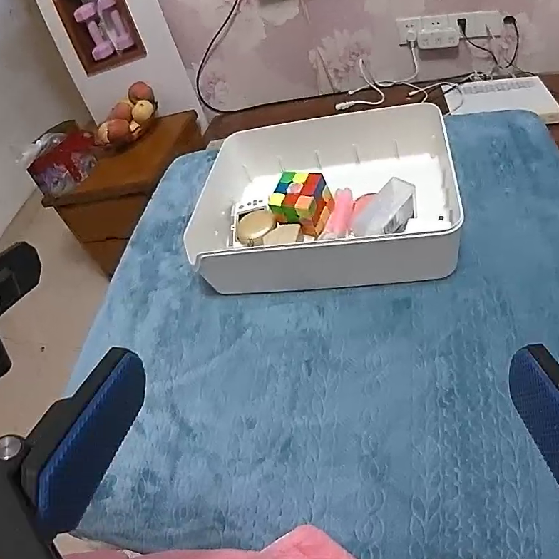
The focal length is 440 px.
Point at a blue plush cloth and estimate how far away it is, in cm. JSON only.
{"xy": [359, 416], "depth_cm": 38.2}
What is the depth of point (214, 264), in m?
0.474
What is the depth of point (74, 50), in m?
1.285
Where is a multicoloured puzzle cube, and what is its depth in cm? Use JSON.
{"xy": [300, 199], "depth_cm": 50.7}
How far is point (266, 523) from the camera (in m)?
0.320
